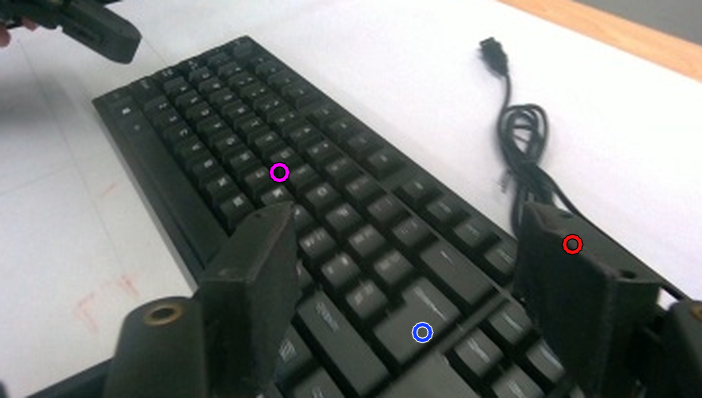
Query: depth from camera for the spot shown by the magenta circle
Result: Looks like 24 centimetres.
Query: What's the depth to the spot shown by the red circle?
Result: It's about 8 centimetres away.
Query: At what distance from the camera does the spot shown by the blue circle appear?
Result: Approximately 17 centimetres.
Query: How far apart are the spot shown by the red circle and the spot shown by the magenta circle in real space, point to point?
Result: approx 18 centimetres
